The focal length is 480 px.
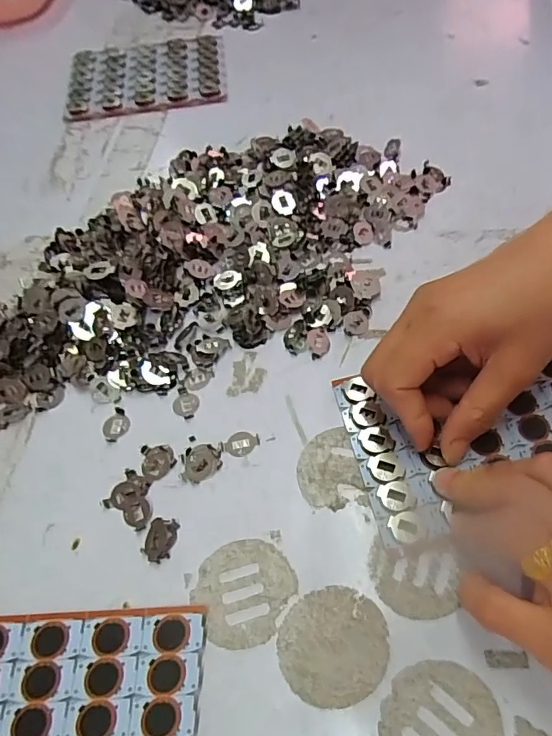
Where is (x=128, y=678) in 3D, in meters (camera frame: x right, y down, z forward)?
(-0.068, 0.150, 0.217)

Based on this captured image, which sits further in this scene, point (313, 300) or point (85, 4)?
point (85, 4)

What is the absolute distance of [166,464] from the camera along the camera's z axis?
289 mm

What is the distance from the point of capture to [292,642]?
0.214m

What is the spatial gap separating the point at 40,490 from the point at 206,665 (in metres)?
0.145

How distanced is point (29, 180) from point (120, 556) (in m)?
0.351

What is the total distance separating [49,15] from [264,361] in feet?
1.844

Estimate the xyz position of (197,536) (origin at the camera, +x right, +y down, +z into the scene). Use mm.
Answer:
(-39, 97, 258)

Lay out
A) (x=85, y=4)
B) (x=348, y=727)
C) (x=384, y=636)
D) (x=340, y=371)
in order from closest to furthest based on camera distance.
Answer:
(x=348, y=727) < (x=384, y=636) < (x=340, y=371) < (x=85, y=4)

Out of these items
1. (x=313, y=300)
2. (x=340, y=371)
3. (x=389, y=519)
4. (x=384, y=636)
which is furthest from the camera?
(x=313, y=300)

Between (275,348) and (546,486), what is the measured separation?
0.623ft

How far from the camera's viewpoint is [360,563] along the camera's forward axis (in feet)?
0.758

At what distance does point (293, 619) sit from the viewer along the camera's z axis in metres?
0.221

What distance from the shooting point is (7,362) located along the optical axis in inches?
13.63

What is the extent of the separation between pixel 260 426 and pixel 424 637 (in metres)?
0.150

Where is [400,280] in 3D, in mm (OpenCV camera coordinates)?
(93, -54, 344)

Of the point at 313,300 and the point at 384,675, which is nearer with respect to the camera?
the point at 384,675

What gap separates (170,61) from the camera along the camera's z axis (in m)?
0.568

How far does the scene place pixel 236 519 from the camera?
10.21 inches

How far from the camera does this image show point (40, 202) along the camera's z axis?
1.528 feet

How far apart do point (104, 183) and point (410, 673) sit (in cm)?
43.7

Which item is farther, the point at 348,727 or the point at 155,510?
the point at 155,510

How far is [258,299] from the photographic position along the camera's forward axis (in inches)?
13.61
